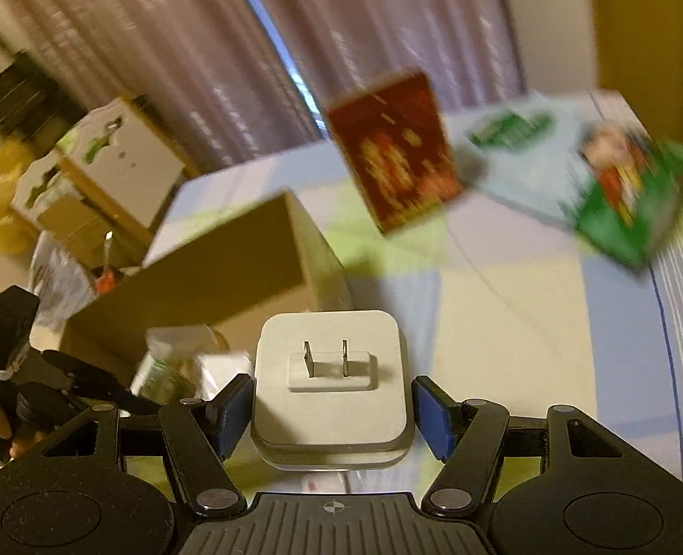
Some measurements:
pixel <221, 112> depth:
151.5 cm
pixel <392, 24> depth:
115.8 cm
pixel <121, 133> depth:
107.8 cm
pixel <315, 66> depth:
132.9 cm
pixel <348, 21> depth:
117.2 cm
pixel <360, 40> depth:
123.0 cm
